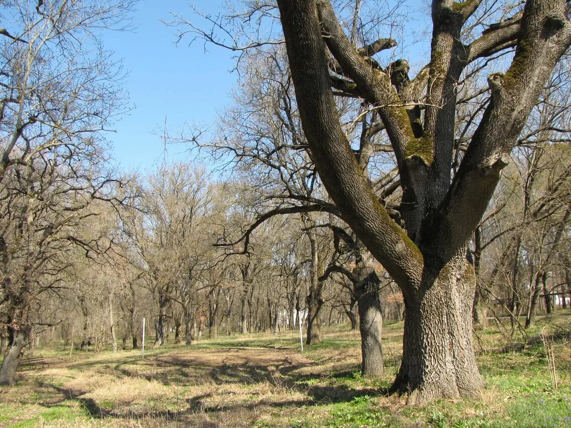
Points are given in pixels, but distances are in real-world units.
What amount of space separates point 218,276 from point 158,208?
10.4 meters

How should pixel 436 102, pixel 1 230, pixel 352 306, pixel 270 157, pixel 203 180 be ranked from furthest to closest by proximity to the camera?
1. pixel 203 180
2. pixel 352 306
3. pixel 1 230
4. pixel 270 157
5. pixel 436 102

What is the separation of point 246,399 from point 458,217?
20.7ft

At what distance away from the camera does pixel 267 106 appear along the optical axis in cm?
1269

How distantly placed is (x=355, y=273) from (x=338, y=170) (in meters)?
6.06

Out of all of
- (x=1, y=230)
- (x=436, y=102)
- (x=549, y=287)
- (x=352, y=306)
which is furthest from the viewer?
(x=352, y=306)

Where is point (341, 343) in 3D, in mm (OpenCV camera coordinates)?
(2914, 6816, 20312)

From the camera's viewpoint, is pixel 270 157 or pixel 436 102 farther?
pixel 270 157

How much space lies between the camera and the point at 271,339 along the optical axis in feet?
96.7

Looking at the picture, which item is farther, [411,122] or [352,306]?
[352,306]

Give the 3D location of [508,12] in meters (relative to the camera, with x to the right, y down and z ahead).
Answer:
(4.00, -3.62, 6.95)

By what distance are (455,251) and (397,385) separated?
7.25 ft

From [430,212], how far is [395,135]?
1425 mm

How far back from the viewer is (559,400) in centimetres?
456

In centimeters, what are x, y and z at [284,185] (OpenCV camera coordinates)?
(-2, -86, 1170)

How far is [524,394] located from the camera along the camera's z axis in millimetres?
5121

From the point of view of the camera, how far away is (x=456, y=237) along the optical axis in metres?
5.37

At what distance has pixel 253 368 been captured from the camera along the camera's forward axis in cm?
1522

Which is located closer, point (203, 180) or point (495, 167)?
point (495, 167)

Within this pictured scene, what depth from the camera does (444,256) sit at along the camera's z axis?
544 centimetres

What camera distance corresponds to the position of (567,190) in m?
9.99

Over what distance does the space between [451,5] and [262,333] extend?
1526 inches

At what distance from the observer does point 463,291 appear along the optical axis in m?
5.52
